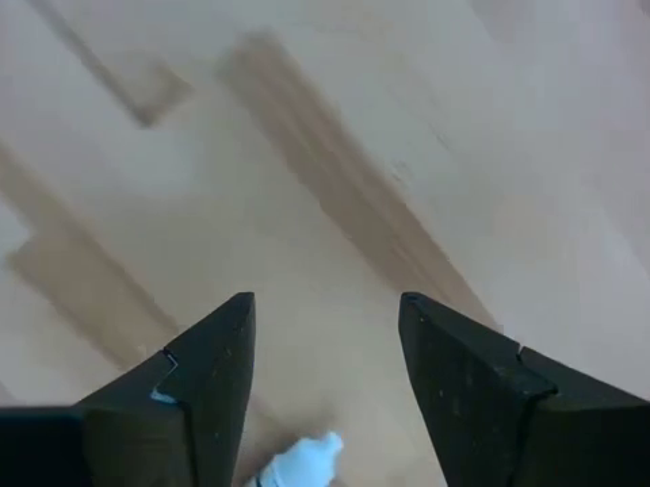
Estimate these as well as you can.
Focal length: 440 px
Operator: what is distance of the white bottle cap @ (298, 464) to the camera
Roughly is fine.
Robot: About 13 centimetres.
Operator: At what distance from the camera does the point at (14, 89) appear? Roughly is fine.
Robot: About 11 centimetres.
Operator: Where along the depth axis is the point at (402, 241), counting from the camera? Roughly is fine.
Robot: About 13 centimetres.
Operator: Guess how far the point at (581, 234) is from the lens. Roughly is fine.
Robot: About 14 centimetres.
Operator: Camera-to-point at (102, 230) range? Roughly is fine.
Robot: About 12 centimetres.
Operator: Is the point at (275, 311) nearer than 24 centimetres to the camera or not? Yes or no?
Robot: Yes.
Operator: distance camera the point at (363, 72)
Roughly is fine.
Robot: About 12 centimetres.
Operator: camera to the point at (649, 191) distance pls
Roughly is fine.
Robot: About 13 centimetres.
